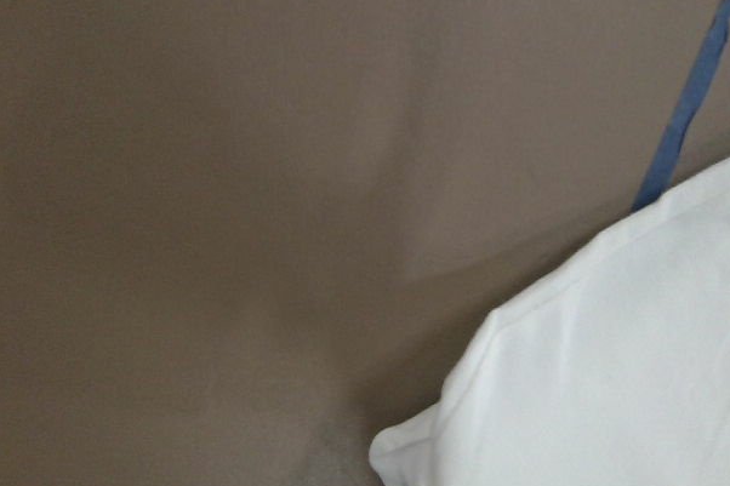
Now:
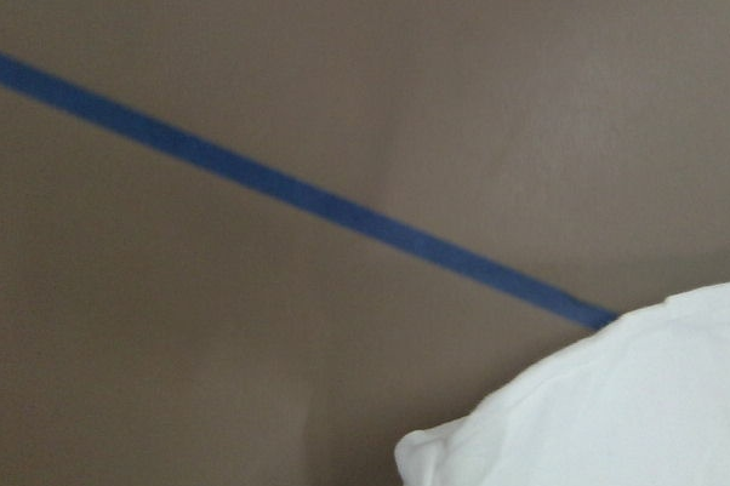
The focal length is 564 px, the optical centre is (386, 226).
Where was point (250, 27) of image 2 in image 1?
out of view
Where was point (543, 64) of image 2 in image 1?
out of view
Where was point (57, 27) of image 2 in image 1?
out of view
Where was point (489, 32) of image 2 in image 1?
out of view
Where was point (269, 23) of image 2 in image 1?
out of view
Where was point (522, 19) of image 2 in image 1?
out of view
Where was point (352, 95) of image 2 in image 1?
out of view
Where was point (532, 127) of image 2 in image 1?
out of view
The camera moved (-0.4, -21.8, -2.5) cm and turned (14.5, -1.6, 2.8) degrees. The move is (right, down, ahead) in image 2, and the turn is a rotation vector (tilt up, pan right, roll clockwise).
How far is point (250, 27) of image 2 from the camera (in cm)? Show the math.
In image 1: out of view, so can't triangulate
Depth by eye ≈ 21.3 cm
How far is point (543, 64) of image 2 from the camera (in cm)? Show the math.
In image 1: out of view, so can't triangulate
Depth by eye ≈ 24.0 cm
